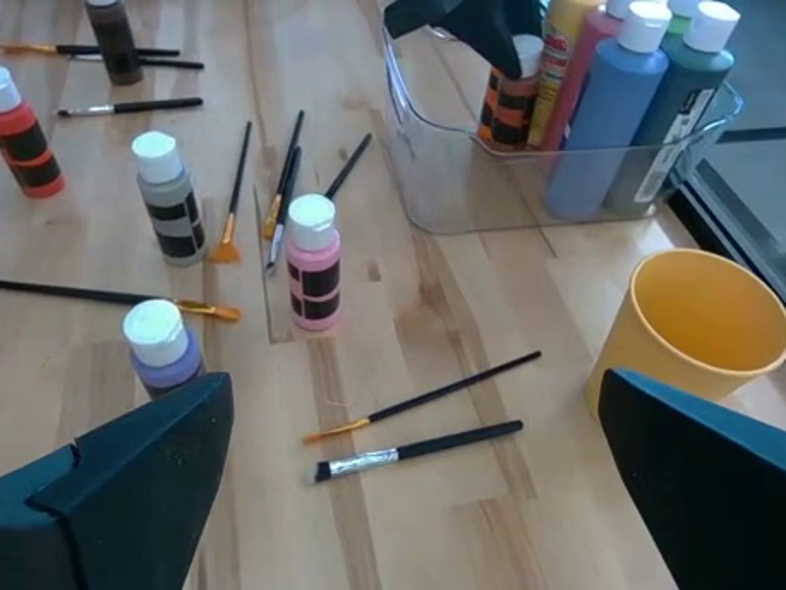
Would the red bottle at (9, 117) take up more of the picture if it were relocated to the purple bottle at (165, 350)'s position?
yes
Sweeping the red bottle at (9, 117) closer to the grey-labelled bottle at (165, 186): fingers go on which side of the red bottle at (9, 117), left or right, in the camera view?
left
Someone behind the camera is looking at the red bottle at (9, 117). Which way should they turn their head to see the grey-labelled bottle at (165, 186), right or left?
right
If the image were rotated 90 degrees clockwise, would the purple bottle at (165, 350) be above or below the pink bottle at (314, 251)?
above
If the purple bottle at (165, 350) got shoved toward the pink bottle at (314, 251), would it move to the right from the camera's view?
yes
